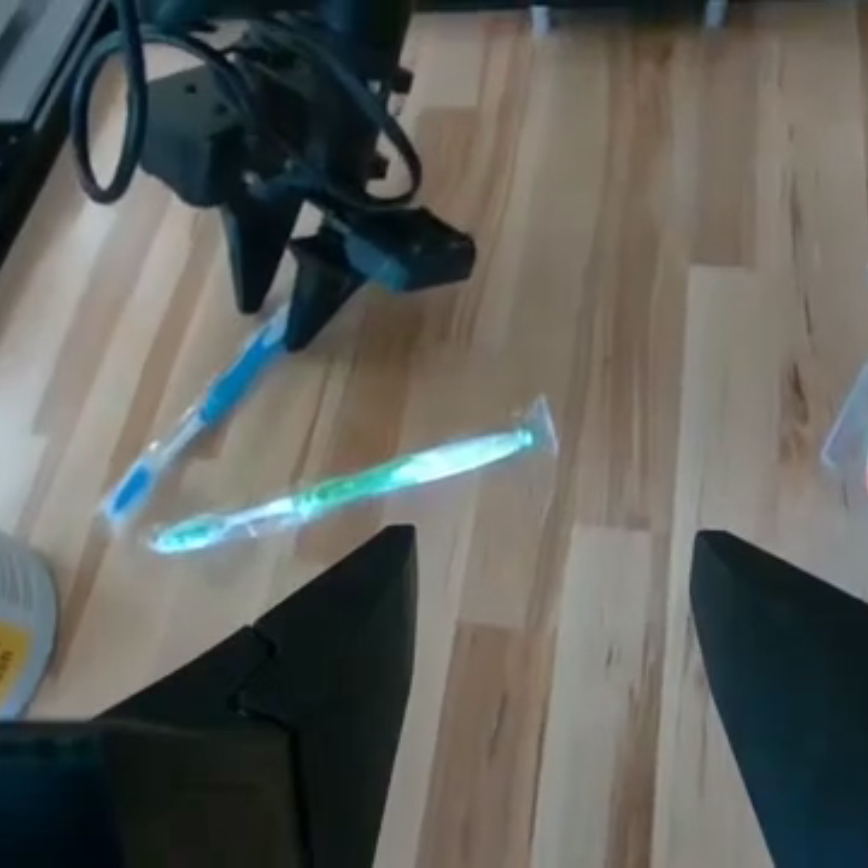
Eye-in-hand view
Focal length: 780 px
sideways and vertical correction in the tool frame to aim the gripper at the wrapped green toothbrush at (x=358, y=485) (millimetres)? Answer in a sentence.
To line the gripper up with the wrapped green toothbrush at (x=358, y=485) in its own frame, it should move 70 millimetres to the left and 92 millimetres down.
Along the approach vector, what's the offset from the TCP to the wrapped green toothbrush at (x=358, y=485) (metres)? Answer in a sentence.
Projected onto the approach axis, the distance from the fingertips to the wrapped green toothbrush at (x=358, y=485) comes to 0.245 metres.
